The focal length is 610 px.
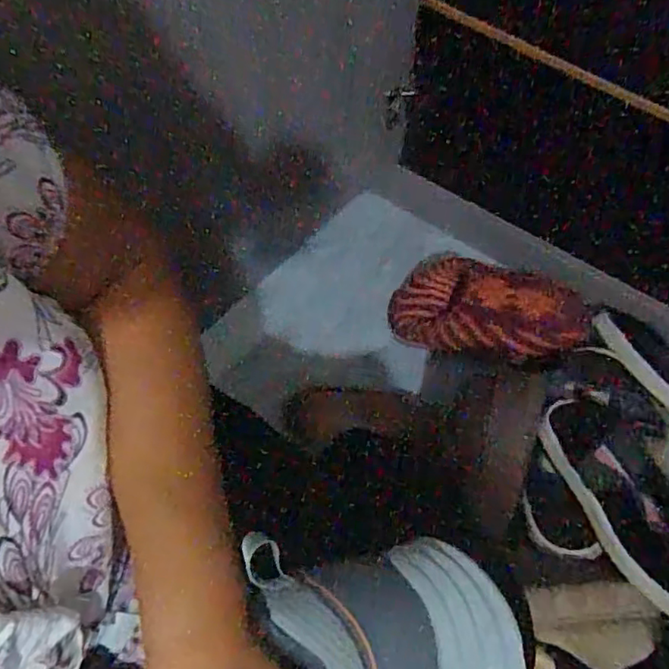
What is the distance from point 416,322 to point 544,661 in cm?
38.7

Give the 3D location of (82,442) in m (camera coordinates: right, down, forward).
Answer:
(-0.111, 0.048, 0.267)

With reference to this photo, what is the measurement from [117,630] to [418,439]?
0.405 m

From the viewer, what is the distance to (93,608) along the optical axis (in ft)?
0.995

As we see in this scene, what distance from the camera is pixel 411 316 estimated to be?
0.751 metres

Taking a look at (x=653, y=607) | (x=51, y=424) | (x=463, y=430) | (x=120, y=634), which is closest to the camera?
(x=51, y=424)

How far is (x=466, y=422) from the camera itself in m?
0.672

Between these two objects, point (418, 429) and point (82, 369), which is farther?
point (418, 429)

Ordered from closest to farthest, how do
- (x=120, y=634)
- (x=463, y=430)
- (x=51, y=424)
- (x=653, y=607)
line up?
(x=51, y=424)
(x=120, y=634)
(x=653, y=607)
(x=463, y=430)

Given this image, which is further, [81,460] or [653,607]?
[653,607]

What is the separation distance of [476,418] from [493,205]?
23.8cm

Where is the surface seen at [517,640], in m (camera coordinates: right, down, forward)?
(0.081, 0.135, 0.268)

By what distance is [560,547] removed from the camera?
0.580 metres

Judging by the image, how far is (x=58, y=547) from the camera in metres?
0.267

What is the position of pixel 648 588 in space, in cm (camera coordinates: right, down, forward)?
(27.9, 22.5, 53.9)

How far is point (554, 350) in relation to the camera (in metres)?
0.685

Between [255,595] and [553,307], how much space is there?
0.556 meters

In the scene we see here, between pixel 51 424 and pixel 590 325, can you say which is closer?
pixel 51 424

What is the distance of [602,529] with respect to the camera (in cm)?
57.0

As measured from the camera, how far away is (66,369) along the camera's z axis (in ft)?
0.845

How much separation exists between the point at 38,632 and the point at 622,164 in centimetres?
57.3

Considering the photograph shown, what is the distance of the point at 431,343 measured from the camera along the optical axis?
742 millimetres

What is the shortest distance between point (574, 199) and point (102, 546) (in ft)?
1.696
